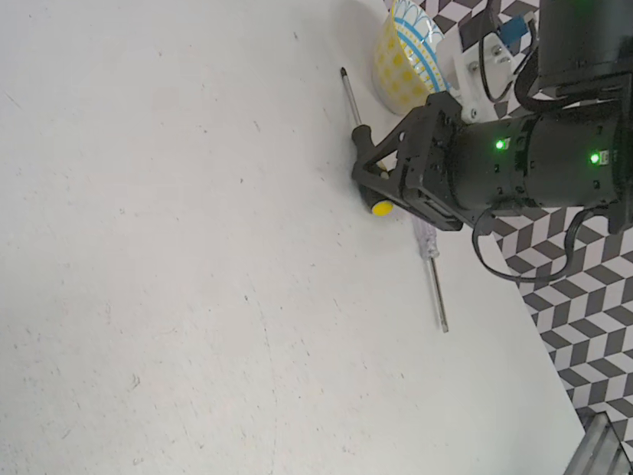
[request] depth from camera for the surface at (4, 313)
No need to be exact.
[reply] Close to 216 mm.
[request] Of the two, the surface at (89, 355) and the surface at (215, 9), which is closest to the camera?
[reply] I'd say the surface at (89, 355).
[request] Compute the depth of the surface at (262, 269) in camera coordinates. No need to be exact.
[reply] Somewhere near 354 mm.
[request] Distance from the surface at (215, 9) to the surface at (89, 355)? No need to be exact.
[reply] I get 309 mm.
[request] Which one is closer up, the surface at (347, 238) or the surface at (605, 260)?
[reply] The surface at (347, 238), I think.
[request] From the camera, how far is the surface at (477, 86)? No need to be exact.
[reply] Close to 417 mm.
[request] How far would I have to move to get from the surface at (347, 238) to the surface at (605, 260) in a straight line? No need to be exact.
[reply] Approximately 376 mm.
